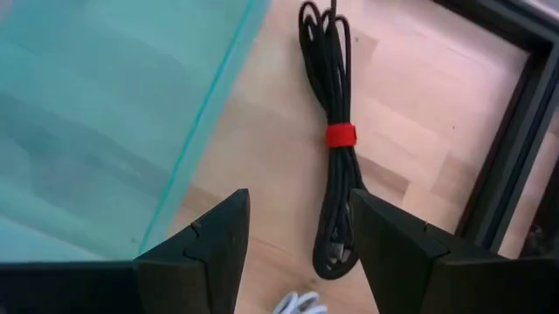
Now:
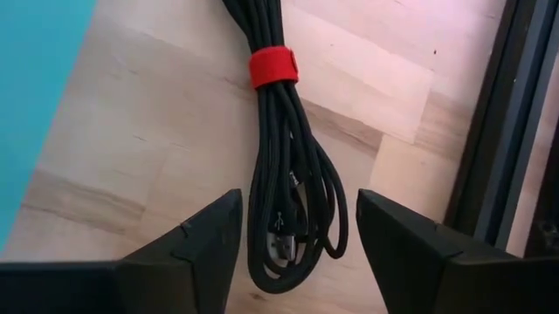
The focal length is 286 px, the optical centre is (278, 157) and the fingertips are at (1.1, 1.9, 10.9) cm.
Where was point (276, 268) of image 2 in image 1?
[329, 263]
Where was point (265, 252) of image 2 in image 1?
[325, 253]
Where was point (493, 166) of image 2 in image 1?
[487, 214]
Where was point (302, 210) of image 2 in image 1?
[349, 228]
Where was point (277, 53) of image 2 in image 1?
[344, 128]
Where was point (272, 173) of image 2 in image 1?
[336, 205]
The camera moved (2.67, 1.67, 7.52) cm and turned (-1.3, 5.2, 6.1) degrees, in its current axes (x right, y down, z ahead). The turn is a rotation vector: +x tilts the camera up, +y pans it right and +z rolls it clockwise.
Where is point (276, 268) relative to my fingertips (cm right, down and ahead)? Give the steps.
Match in image 1: (329, 263)
Lens distortion: small
With the camera's turn undone = (329, 263) rotated by (1.3, -5.2, -6.1) degrees = (313, 250)
Shift in x = 313 - 276 = 37 px
Pixels from centre = 313 - 278 = 35 px
Depth = (focal length * move right - pixels from centre * move ahead) / shift = (286 * 2.67 - 35 * 7.52) / 37 = (763.62 - 263.2) / 37 = 500.42 / 37 = 13.5 cm
Right of the camera = (x - centre x) * depth / focal length = (276 - 278) * 13.5 / 286 = -0.1 cm
Down from the camera = (y - centre y) * depth / focal length = (268 - 157) * 13.5 / 286 = 5.2 cm
From the fingertips = (right, down, depth) - fingertips = (-0.1, 5.2, 13.5) - (1.1, 1.9, 10.9) = (-1.2, 3.3, 2.6) cm
Between the fingers? no
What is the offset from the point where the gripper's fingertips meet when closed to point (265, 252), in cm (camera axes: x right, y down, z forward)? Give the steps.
Match in image 1: (325, 253)
Lens distortion: small
With the camera's turn undone = (325, 253) rotated by (1.3, -5.2, -6.1) degrees = (308, 241)
Shift in x = 308 - 265 = 43 px
Pixels from centre = 308 - 278 = 30 px
Depth = (focal length * move right - pixels from centre * move ahead) / shift = (286 * 2.67 - 30 * 7.52) / 43 = (763.62 - 225.6) / 43 = 538.02 / 43 = 12.5 cm
Right of the camera = (x - centre x) * depth / focal length = (265 - 278) * 12.5 / 286 = -0.6 cm
Down from the camera = (y - centre y) * depth / focal length = (252 - 157) * 12.5 / 286 = 4.2 cm
From the fingertips = (right, down, depth) - fingertips = (-0.6, 4.2, 12.5) - (1.1, 1.9, 10.9) = (-1.7, 2.3, 1.6) cm
Between the fingers? no
